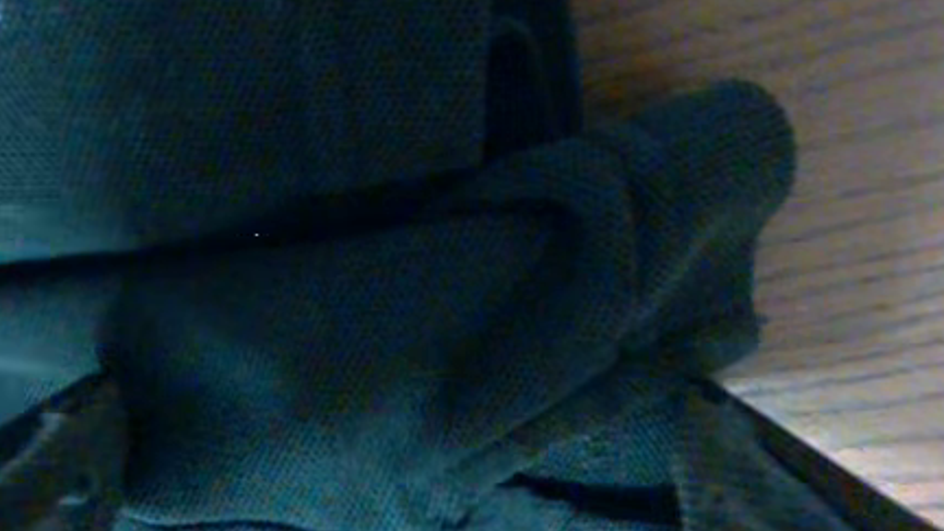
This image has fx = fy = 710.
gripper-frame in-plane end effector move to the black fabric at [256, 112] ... Left: 1.8 centimetres and up: 4.1 centimetres.
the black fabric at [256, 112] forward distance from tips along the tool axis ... 1.2 centimetres.
